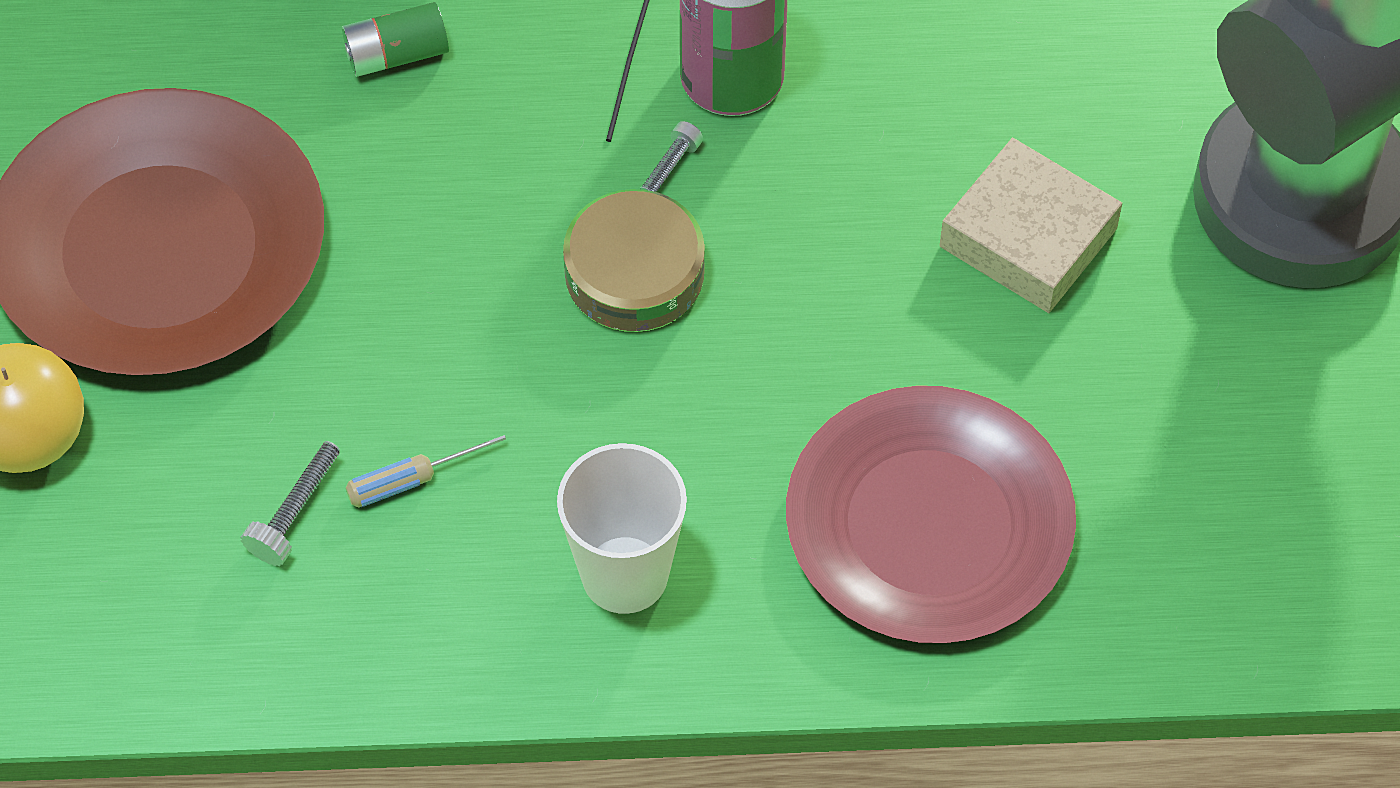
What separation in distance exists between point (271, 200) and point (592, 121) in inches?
8.14

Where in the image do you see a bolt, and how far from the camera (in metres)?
[680, 145], 2.003 metres

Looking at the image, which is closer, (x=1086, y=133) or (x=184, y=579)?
(x=184, y=579)

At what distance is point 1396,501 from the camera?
1.896 meters

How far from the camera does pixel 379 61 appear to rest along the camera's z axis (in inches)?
79.76

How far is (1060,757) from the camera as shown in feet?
8.487

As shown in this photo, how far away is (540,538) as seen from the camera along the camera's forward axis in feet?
6.178

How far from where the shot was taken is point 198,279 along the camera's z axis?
6.449ft

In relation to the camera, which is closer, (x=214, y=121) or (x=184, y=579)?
(x=184, y=579)

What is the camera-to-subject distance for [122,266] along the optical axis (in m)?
1.970

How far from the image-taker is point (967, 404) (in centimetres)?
191.0

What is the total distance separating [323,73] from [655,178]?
0.751 ft

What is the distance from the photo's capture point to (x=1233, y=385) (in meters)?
1.935

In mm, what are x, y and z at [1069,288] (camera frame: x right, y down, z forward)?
(225, -64, 1968)

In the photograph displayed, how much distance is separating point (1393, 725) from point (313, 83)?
2.534ft

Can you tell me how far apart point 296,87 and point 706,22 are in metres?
0.277

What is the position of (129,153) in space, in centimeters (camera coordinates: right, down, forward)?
(-35.4, -14.9, 200.6)

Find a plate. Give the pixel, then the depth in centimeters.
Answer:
(930,514), 188.7 centimeters
